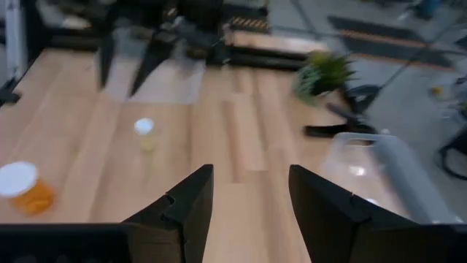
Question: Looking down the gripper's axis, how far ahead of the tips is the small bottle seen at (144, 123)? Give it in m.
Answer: 0.255 m.

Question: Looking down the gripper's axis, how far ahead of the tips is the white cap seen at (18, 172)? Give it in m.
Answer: 0.152 m.

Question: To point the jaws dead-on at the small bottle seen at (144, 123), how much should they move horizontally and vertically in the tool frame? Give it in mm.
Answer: 147 mm left and 60 mm down.

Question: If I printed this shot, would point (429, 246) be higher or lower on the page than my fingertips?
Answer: Lower.

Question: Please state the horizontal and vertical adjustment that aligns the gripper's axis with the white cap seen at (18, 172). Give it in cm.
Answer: 26.9 cm left and 8.9 cm down.

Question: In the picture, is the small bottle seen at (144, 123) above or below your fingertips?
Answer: Above.

